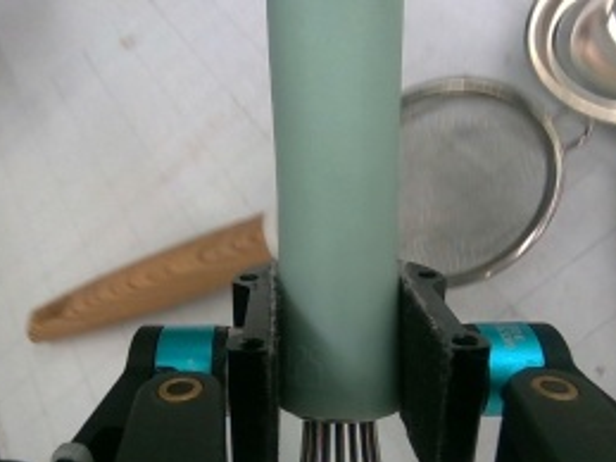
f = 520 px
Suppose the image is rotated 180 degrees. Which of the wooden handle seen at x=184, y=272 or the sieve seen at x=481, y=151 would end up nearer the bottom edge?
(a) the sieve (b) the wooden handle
(a) the sieve
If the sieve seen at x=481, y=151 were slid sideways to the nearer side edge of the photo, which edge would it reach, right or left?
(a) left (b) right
(b) right
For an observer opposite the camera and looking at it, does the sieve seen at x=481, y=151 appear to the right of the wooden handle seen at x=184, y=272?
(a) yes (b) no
(b) no
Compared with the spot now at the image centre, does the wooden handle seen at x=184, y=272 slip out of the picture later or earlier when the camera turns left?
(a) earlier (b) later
(b) later
